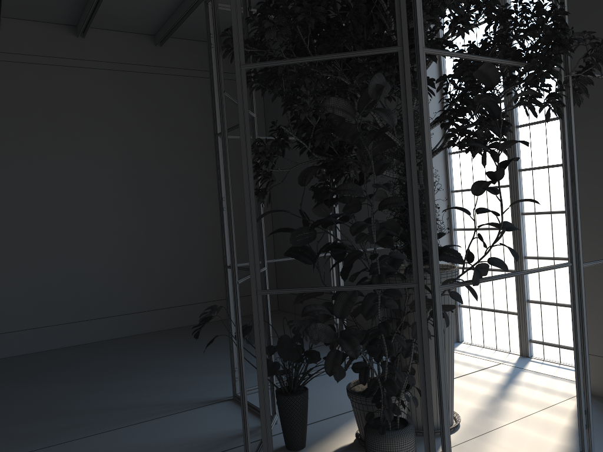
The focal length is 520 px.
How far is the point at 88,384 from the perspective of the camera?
204 inches

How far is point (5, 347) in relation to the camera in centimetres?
660

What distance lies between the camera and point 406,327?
3.48 m

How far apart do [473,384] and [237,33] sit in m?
3.45

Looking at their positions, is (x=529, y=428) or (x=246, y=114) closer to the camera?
(x=246, y=114)

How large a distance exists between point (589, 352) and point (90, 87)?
6681 mm

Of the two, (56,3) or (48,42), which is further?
(48,42)

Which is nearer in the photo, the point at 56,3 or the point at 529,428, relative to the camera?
the point at 529,428

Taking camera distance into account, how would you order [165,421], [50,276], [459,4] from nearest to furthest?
1. [459,4]
2. [165,421]
3. [50,276]

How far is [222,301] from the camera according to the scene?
813cm

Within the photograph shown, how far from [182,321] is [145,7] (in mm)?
4377

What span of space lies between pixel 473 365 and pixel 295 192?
3.90 m

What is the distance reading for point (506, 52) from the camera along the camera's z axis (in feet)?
12.4

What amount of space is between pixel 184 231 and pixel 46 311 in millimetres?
2130

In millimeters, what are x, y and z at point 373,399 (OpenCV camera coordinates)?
(409, 991, 2985)

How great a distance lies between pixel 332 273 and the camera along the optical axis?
16.7ft

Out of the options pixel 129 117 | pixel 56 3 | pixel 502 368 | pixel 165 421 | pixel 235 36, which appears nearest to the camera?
pixel 235 36

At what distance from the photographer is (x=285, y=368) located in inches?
137

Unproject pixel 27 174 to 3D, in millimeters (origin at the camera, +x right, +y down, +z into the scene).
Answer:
(-3554, -668, 6771)

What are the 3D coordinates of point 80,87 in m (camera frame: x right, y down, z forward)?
(-3.01, -1.89, 7.13)

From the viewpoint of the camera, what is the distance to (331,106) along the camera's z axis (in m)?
2.23

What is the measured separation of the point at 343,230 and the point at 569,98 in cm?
426

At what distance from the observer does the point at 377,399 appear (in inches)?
117
